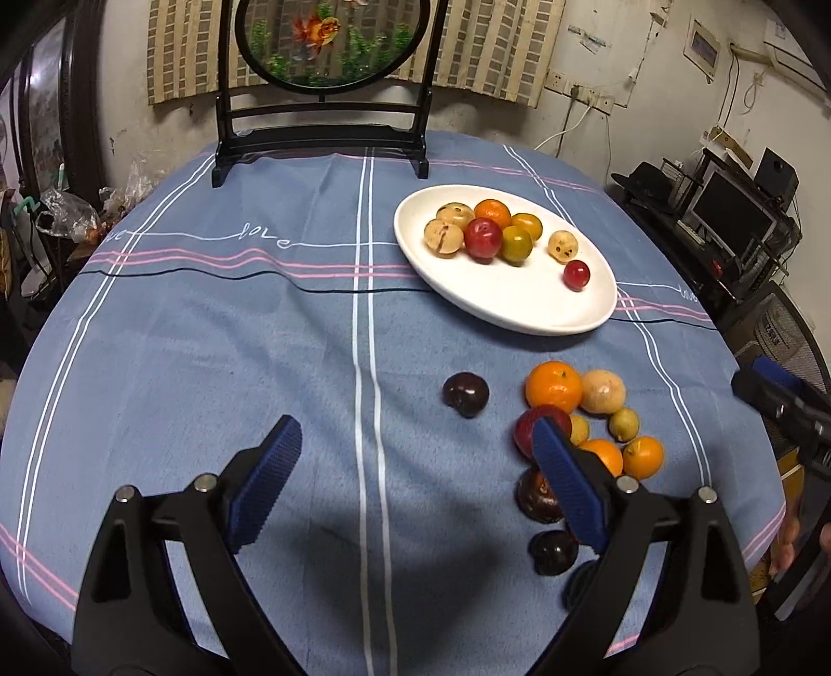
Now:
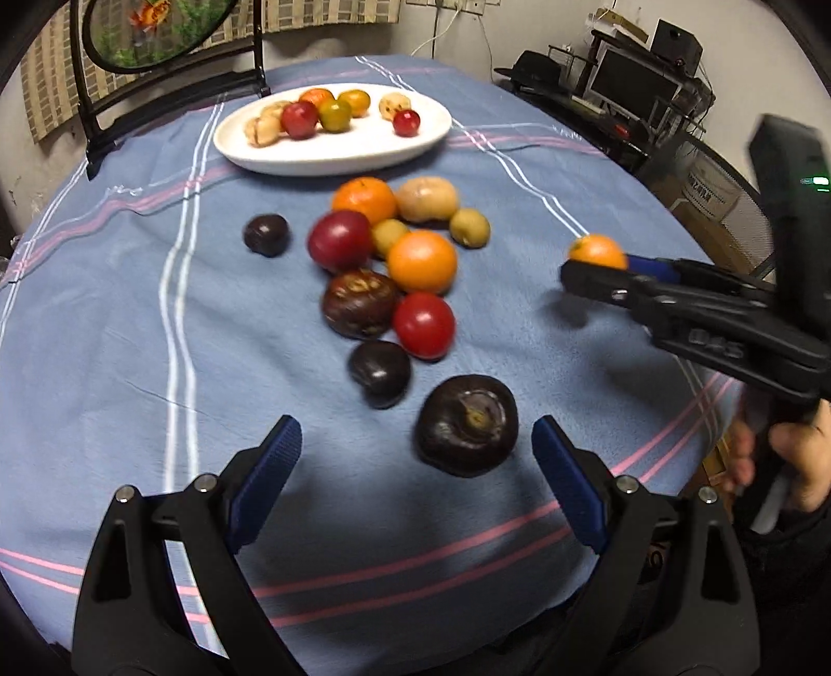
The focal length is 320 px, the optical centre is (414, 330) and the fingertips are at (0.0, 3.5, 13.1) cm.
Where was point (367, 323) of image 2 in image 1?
[556, 516]
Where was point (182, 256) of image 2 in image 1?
[371, 388]
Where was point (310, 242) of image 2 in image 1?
[518, 427]
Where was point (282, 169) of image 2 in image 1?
[470, 306]
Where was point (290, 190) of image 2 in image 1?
[475, 332]
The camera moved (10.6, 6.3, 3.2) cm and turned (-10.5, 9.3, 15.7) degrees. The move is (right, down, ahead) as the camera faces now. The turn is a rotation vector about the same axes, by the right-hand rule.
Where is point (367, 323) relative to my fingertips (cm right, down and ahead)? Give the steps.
In image 1: (556, 516)
Lens distortion: too large to triangulate
Estimated depth ~ 15.6 cm
Right of the camera = (x - centre x) * depth / focal length = (367 - 414) * 15.6 / 320 = -2.3 cm
Down from the camera = (y - centre y) * depth / focal length = (323 - 330) * 15.6 / 320 = -0.3 cm
From the fingertips = (right, down, depth) - fingertips = (-2.3, -0.3, 15.6) - (0.0, 3.5, 13.1) = (-2.3, -3.8, 2.5) cm
Would closing now pinch that exact spot? no
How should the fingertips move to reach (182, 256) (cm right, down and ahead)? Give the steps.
In image 1: (371, 388)
Lens distortion: too large to triangulate
Estimated depth ~ 17.9 cm
Right of the camera ~ -16.6 cm
Down from the camera ~ -5.2 cm
From the fingertips = (right, down, depth) - fingertips = (-16.6, -5.2, 17.9) - (0.0, 3.5, 13.1) = (-16.6, -8.7, 4.8) cm
Would closing now pinch that exact spot? no
